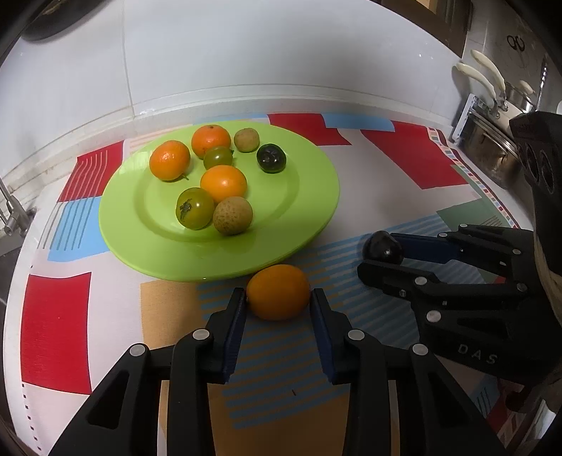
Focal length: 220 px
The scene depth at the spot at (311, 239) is 13.7 cm.
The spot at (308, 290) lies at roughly 11.1 cm from the camera.
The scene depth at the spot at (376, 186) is 21.8 cm.
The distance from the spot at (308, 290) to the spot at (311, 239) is 3.7 cm.
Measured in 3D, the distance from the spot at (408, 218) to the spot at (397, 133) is 23.8 cm.
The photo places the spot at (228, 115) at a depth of 26.3 cm.
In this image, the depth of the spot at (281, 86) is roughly 27.0 cm.
